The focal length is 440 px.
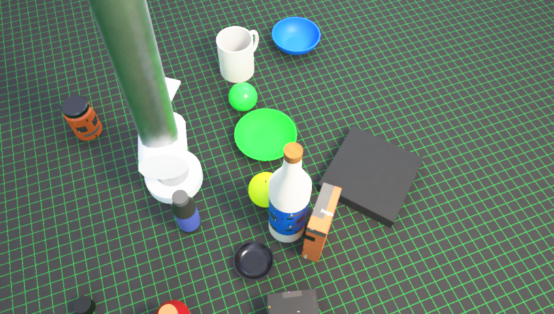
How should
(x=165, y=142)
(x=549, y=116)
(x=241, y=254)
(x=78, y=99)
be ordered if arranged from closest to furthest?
1. (x=165, y=142)
2. (x=241, y=254)
3. (x=78, y=99)
4. (x=549, y=116)

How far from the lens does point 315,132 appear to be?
3.509 feet

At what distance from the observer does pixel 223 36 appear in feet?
3.626

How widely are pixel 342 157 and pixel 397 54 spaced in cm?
39.4

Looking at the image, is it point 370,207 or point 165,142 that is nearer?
point 165,142

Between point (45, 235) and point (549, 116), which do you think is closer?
point (45, 235)

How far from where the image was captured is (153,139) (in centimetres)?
79.4

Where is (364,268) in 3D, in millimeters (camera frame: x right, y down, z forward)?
(178, 225, 899)

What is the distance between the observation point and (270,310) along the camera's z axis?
794 mm

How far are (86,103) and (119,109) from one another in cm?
12.3

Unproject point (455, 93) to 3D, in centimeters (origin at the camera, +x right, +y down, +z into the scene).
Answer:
(45.8, -16.3, 113.9)

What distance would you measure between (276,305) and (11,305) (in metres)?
0.511

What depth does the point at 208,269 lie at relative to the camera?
2.929 ft

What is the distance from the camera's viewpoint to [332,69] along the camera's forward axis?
3.852 feet

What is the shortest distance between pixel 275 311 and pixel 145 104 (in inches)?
16.61

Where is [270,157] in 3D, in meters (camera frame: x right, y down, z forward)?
(-0.014, 0.002, 1.013)

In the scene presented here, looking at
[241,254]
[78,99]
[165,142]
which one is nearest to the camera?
[165,142]

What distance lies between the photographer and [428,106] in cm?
111.6

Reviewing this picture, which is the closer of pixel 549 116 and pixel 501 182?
pixel 501 182

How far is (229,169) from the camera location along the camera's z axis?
1014 mm

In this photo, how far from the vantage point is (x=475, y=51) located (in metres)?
1.217

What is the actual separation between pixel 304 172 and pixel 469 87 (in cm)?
63.2

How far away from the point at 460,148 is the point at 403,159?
0.162 m
